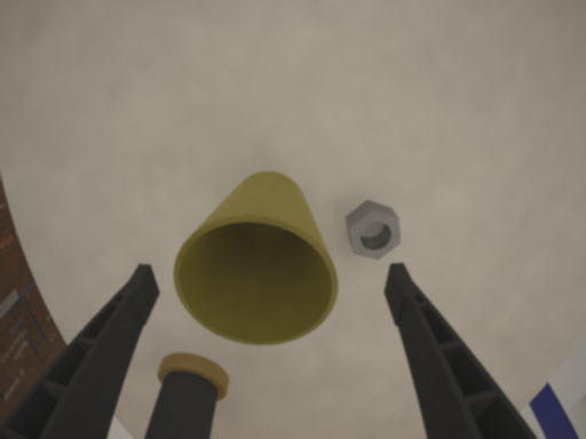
Depth to the cup at (x=258, y=265), please.

Around 21.3 centimeters

Is the nut at (x=379, y=240) at less than 10 centimeters from the camera?

No

What's the depth to the spot at pixel (x=37, y=309)?

Around 46.7 centimeters

Which is the far one, the spot at pixel (x=346, y=1) or the spot at pixel (x=321, y=197)?

The spot at pixel (x=321, y=197)

What distance separates the spot at pixel (x=46, y=247) from the camera?

Around 25.5 centimeters

